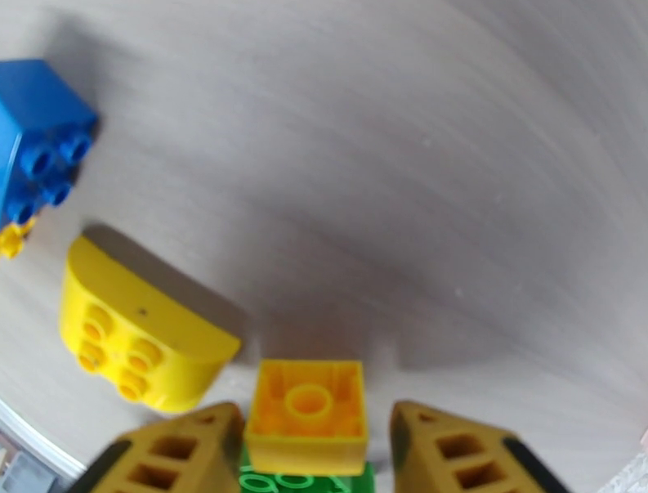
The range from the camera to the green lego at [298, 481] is 0.10 m.
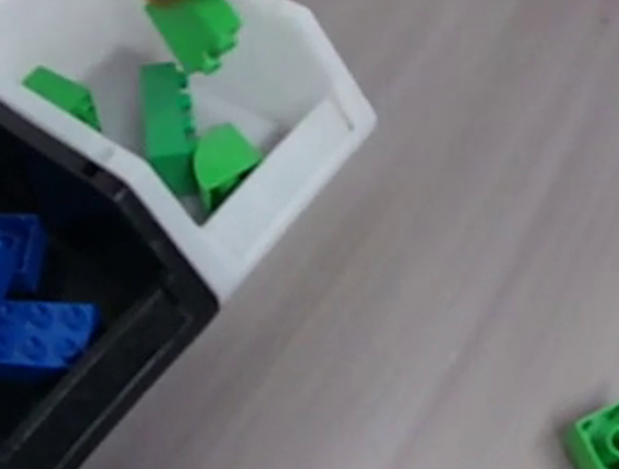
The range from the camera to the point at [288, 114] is 0.40 m.
